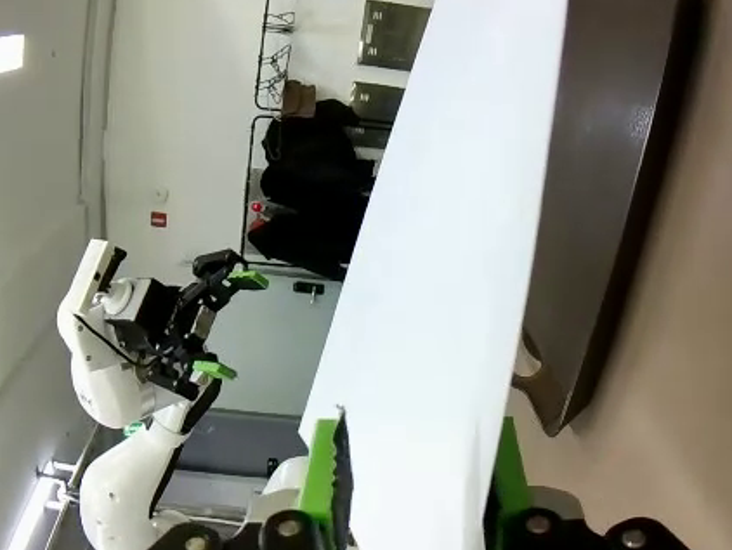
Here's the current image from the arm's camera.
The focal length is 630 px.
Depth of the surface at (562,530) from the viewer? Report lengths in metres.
Around 0.096 metres.

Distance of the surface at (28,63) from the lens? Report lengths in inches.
Around 115.6 inches.

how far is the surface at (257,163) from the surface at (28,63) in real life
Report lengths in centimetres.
Around 174.9 centimetres.

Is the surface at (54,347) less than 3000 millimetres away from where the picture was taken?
No.

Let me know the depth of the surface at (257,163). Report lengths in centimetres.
Around 424.3 centimetres.

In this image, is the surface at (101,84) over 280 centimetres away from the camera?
Yes.

